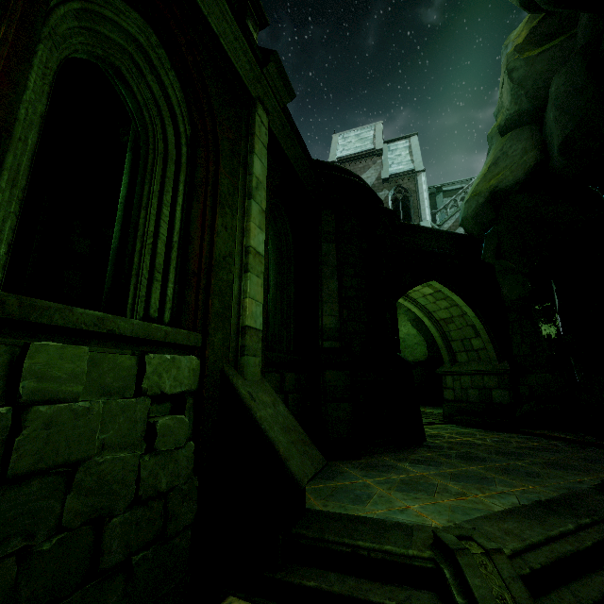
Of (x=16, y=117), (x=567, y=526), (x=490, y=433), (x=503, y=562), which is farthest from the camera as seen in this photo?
(x=490, y=433)

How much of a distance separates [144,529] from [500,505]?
4.58m

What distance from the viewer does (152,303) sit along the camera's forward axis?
143 inches

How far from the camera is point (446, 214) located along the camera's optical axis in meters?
27.2

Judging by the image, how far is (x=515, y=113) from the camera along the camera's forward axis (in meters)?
10.9

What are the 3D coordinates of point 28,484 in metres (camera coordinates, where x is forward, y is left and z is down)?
(2.02, 1.83, 1.22)

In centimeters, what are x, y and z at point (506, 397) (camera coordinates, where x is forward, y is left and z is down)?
(1267, -857, 402)

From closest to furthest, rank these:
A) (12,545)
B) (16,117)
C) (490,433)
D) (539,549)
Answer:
(12,545) → (16,117) → (539,549) → (490,433)

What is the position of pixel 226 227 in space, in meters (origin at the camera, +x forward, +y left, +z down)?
(4.43, 1.10, -1.09)

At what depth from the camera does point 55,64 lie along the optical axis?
299 centimetres

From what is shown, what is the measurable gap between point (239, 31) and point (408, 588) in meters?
7.31

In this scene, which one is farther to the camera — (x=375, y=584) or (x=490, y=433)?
(x=490, y=433)

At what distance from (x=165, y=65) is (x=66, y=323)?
3.68 m

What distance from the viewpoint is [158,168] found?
4.05 m

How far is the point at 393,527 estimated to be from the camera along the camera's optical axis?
362 cm

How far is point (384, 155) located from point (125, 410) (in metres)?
34.4

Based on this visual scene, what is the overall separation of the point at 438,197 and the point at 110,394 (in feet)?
110

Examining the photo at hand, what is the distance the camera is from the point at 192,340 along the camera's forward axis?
11.9 ft

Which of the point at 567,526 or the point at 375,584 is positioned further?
the point at 567,526

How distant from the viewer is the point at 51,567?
2084 millimetres

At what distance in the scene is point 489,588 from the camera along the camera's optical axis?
2.57 m

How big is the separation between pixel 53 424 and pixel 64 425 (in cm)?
8

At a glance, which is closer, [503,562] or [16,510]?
[16,510]
